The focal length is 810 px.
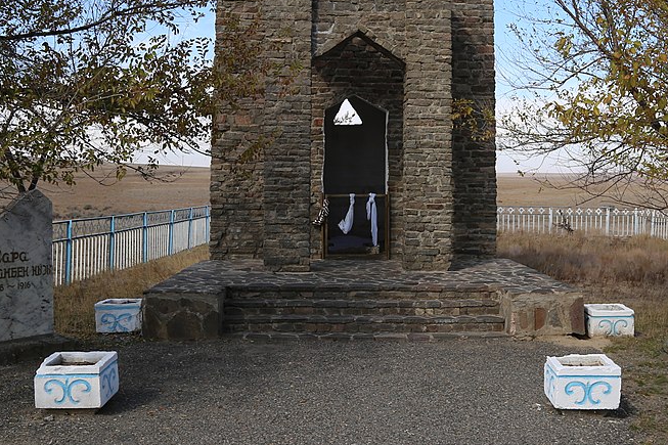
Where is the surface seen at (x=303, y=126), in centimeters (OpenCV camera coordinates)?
(-50, -160, 1348)

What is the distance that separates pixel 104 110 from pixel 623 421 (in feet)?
17.9

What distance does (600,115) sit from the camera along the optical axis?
26.4ft

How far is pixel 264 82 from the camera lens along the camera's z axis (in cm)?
1415

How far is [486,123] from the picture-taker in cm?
1486

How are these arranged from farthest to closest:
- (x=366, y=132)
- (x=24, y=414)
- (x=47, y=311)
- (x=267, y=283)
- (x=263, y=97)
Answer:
(x=366, y=132), (x=263, y=97), (x=267, y=283), (x=47, y=311), (x=24, y=414)

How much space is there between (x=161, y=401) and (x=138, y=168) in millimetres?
2378

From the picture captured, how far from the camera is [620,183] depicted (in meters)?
9.64

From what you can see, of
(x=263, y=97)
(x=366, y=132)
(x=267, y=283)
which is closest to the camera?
(x=267, y=283)

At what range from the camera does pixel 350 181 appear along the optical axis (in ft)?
59.5

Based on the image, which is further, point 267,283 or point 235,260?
point 235,260

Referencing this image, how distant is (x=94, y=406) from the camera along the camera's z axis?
733 centimetres

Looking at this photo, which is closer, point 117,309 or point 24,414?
point 24,414

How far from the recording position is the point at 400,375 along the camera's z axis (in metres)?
8.80

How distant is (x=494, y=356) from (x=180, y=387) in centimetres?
365

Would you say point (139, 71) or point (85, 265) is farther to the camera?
point (85, 265)

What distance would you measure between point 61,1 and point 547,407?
6.23 meters

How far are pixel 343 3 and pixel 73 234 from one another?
6.57 meters

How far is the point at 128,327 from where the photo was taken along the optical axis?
434 inches

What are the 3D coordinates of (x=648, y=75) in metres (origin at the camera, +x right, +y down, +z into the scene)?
(2.69, -1.26, 6.74)

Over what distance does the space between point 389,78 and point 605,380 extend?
34.4ft

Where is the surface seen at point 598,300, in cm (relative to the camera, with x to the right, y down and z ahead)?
(448, 131, 1361)

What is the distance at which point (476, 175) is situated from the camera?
1582cm
